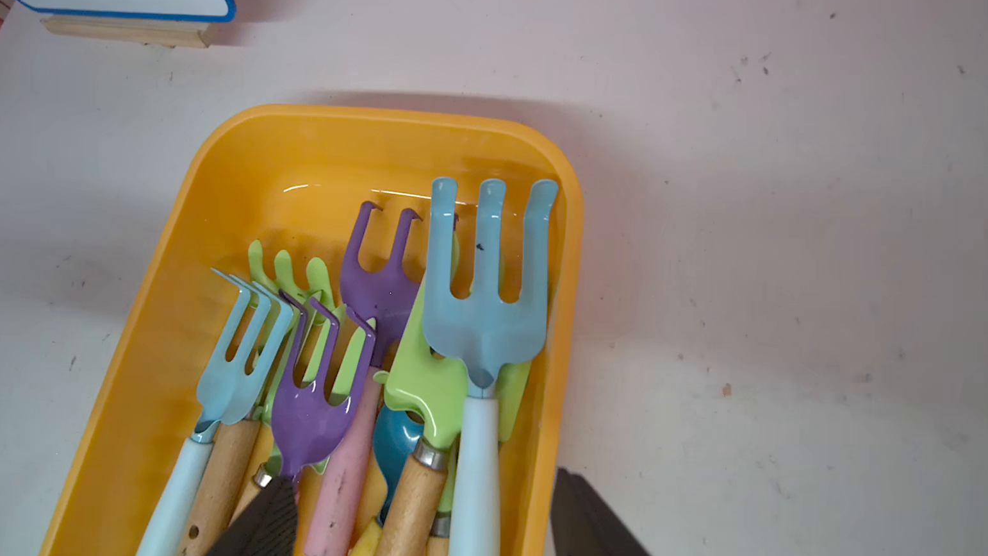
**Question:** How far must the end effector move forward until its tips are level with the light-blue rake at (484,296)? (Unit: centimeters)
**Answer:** 13.5 cm

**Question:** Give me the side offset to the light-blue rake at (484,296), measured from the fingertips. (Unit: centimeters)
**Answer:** right 2.6 cm

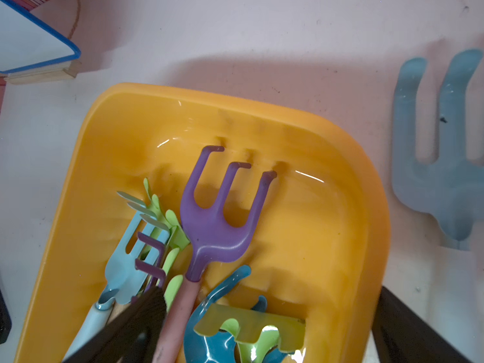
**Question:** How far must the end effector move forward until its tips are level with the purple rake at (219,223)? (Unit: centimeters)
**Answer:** 7.0 cm

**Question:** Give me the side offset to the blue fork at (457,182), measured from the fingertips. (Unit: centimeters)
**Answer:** right 11.2 cm

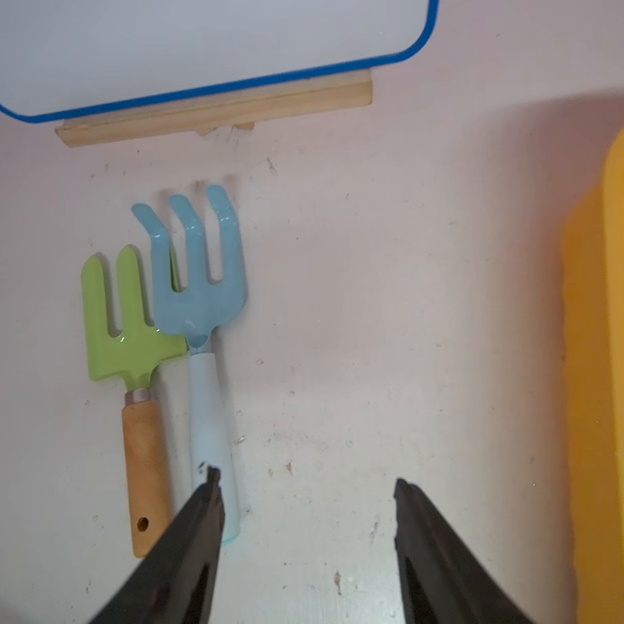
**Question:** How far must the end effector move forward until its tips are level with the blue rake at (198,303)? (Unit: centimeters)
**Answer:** 15.3 cm

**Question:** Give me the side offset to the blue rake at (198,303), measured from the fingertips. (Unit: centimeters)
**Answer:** left 7.2 cm

